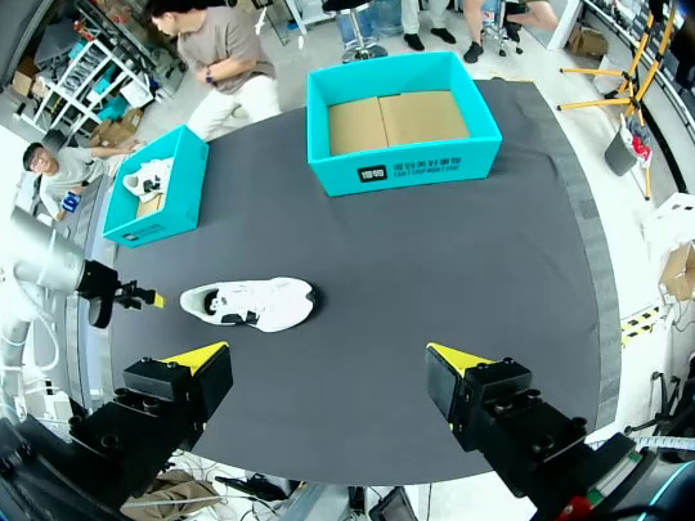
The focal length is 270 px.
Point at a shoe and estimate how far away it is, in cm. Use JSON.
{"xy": [276, 305], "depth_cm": 50.4}
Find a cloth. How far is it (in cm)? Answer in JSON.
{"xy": [224, 36], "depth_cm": 86.0}
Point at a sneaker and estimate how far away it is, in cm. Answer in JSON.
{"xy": [476, 49], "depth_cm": 142.3}
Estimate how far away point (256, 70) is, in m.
1.120
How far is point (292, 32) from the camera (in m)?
2.222
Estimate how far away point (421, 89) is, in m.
0.611
